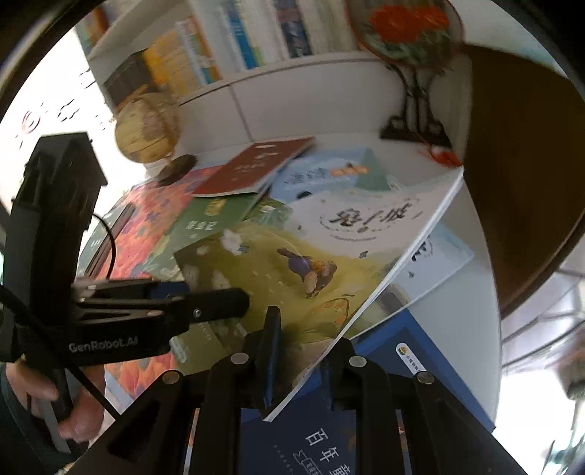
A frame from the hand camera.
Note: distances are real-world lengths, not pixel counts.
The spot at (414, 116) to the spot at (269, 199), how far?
Close to 13.5 in.
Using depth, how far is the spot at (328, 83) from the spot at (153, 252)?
Close to 18.2 in.
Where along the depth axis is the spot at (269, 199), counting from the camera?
The spot at (269, 199) sits about 11.8 in away.
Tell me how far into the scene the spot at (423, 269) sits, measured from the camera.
8.1 in.
